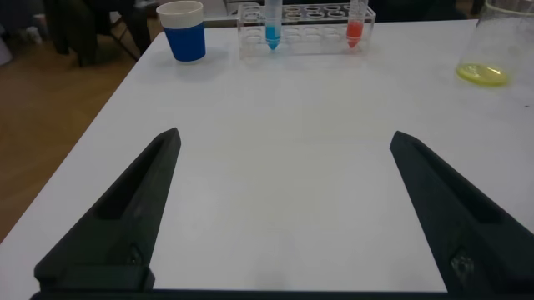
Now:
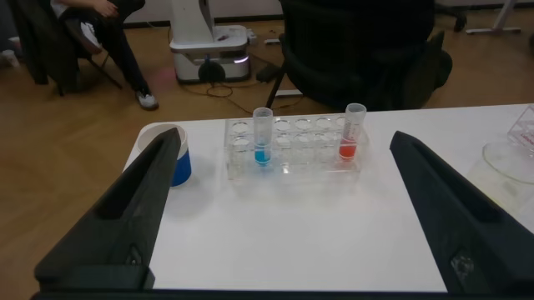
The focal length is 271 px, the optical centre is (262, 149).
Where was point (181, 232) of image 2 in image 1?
[195, 88]
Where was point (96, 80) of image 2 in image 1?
[113, 54]
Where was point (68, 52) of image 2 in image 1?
[89, 23]
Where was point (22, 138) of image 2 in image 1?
[44, 102]
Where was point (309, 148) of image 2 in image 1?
[318, 32]
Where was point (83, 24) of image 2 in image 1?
out of view
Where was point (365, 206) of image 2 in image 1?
[370, 73]
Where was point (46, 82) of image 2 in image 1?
[67, 52]
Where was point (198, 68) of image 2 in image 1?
hidden
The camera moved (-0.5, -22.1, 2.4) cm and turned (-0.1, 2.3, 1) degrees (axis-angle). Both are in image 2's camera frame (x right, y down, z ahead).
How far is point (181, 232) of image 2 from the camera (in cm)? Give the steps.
In image 1: (195, 88)
Lens distortion: small
With the camera's turn undone = (195, 88) rotated by (0.1, -2.3, -1) degrees = (182, 88)
Disparity in y = 88 - 232 = -144 px
Pixels from centre = 88 - 149 = -61 px
Depth = (focal length * move down - pixels from centre * move ahead) / disparity = (271 * (-22.1) - (-61) * 2.4) / (-144) = (-5989.1 - (-146.4)) / (-144) = -5842.7 / (-144) = 40.6 cm
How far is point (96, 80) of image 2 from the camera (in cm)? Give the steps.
In image 1: (113, 54)
Lens distortion: small
With the camera's turn undone = (113, 54) rotated by (0.1, -2.3, -1) degrees = (97, 54)
Disparity in y = 54 - 80 = -26 px
Pixels from centre = 54 - 149 = -95 px
Depth = (focal length * move down - pixels from centre * move ahead) / disparity = (271 * (-22.1) - (-95) * 2.4) / (-26) = (-5989.1 - (-228)) / (-26) = -5761.1 / (-26) = 221.6 cm
